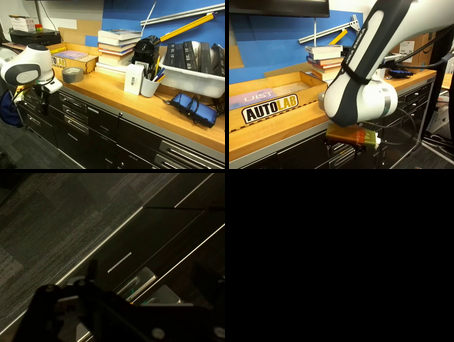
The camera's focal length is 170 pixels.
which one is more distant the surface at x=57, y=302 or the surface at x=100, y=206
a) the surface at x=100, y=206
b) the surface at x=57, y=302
a
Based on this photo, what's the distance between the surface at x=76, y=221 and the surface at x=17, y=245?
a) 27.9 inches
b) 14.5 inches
b
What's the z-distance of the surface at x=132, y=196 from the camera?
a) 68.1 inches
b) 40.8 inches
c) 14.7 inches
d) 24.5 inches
b
